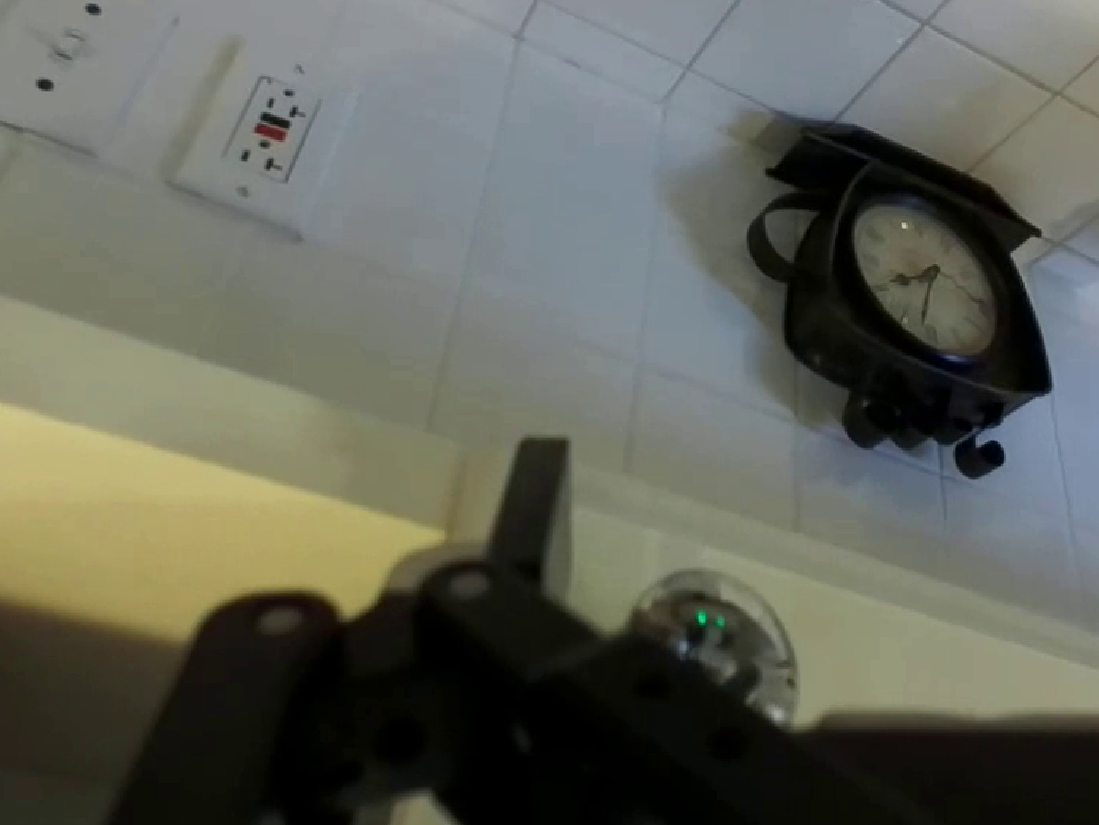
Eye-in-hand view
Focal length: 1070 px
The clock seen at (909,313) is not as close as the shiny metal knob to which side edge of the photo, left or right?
Left.
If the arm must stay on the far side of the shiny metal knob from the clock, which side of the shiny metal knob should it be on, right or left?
Left.
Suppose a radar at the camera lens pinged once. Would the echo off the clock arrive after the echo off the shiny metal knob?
Yes.
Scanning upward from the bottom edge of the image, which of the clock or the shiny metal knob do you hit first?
The shiny metal knob.
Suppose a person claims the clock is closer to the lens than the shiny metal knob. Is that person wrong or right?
Wrong.
